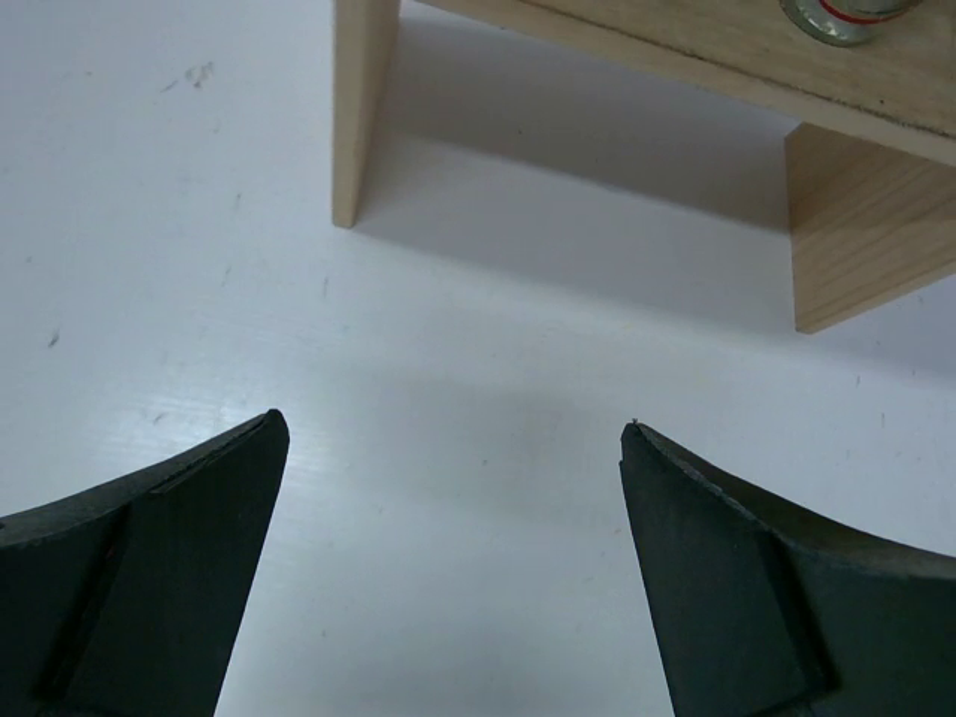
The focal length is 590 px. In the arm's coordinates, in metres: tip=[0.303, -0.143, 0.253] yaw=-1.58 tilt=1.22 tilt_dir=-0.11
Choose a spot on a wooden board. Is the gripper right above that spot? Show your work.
Wooden board: at (871, 208)
Going straight down, the gripper lands at: (364, 507)
Offset right in the picture ~ 0.347 m
Offset up in the picture ~ 0.221 m
Picture right, in the arm's axes = (cos(yaw), sin(yaw)) = (cos(-1.58), sin(-1.58)) = (-0.009, -1.000)
Picture up, in the arm's axes = (-sin(yaw), cos(yaw)) = (1.000, -0.009)
Move = offset right * picture right + offset up * picture up = 0.347 * (-0.009, -1.000) + 0.221 * (1.000, -0.009) = (0.218, -0.349) m
Goal = tip + move = (0.303, -0.143) + (0.218, -0.349) = (0.521, -0.492) m
Length of the move = sqrt(0.218**2 + (-0.349)**2) = 0.411 m
Lined up (within 0.02 m)? 0.411 >= 0.02, so no
